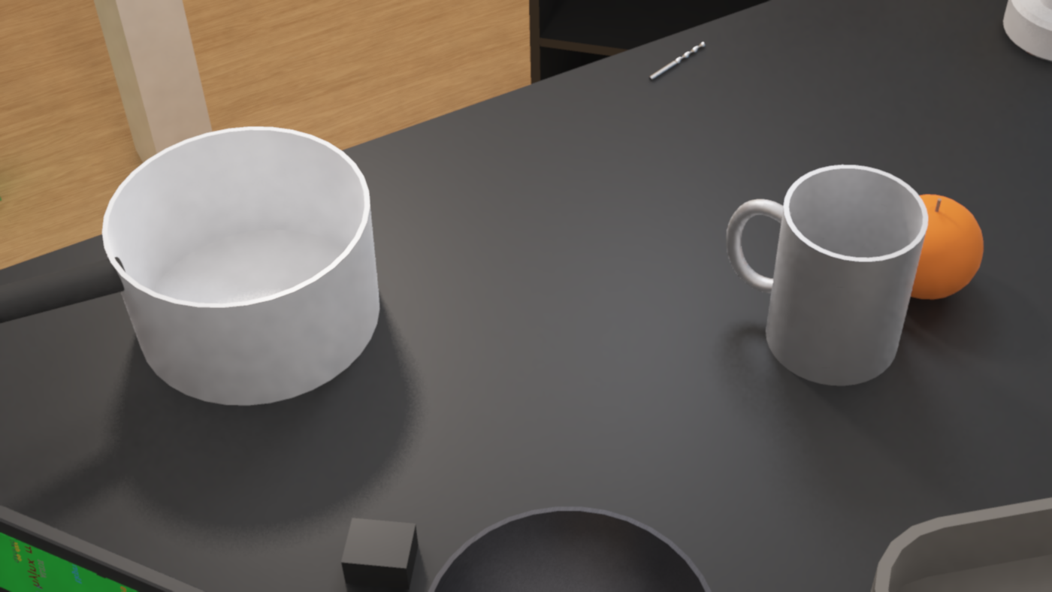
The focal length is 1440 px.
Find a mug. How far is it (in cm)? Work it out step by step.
Position in the image: (833, 293)
Endpoints: (801, 177), (888, 366)
Apparent size = sqrt((888 - 801)^2 + (366 - 177)^2) = 208 px
Physical size: about 13.8 cm
Depth = focal length * physical size / apparent size = 1440 * 13.8 / 208 = 95.5 cm
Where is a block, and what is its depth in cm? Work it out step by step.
Position in the image: (380, 554)
Endpoints: (344, 550), (415, 556)
Apparent size = sqrt((415 - 344)^2 + (556 - 550)^2) = 71 px
Physical size: about 4.1 cm
Depth = focal length * physical size / apparent size = 1440 * 4.1 / 71 = 83.2 cm
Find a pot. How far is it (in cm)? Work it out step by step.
Position in the image: (234, 249)
Endpoints: (160, 377), (256, 127)
Apparent size = sqrt((256 - 160)^2 + (377 - 127)^2) = 268 px
Physical size: about 18.2 cm
Depth = focal length * physical size / apparent size = 1440 * 18.2 / 268 = 97.8 cm
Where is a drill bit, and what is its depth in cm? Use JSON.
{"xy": [675, 62], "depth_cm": 117.4}
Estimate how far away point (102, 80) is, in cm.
273.2
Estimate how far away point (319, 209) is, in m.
1.02
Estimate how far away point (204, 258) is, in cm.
102.6
